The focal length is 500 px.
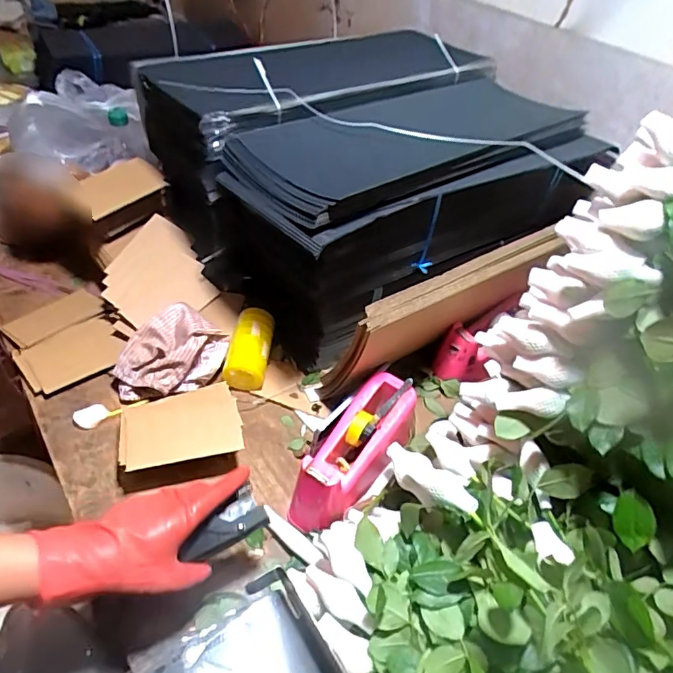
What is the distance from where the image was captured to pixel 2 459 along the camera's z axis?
112.2 cm

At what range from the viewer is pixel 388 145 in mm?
700

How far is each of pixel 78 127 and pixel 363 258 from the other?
2.432ft

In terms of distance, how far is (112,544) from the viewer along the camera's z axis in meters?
0.448

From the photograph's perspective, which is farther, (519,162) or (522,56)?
(522,56)

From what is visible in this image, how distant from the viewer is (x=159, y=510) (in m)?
0.483

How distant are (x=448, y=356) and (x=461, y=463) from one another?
178mm

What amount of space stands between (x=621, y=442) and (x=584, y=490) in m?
0.080

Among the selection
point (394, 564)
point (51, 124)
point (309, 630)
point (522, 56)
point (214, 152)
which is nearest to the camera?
point (309, 630)

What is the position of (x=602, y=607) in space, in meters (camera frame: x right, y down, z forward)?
(0.227, 0.231, 0.428)

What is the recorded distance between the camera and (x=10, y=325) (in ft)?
2.645

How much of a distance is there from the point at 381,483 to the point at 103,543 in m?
0.337

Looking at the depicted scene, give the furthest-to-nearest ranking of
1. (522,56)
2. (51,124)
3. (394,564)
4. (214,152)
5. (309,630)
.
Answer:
(51,124)
(522,56)
(214,152)
(394,564)
(309,630)

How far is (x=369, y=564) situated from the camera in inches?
20.11

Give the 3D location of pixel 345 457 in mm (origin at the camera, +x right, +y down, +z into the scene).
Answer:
(12, 158, 653)

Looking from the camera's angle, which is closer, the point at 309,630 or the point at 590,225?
the point at 309,630

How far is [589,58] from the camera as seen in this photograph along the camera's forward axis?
82.1cm

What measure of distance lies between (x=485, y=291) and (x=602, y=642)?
1.408 feet

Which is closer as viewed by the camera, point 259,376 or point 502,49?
point 259,376

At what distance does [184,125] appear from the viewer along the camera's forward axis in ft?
2.580

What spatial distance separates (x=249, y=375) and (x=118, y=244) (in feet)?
1.150

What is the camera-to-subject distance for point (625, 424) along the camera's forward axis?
1.617ft

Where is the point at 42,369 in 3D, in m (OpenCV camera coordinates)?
(-0.442, 0.050, 0.754)
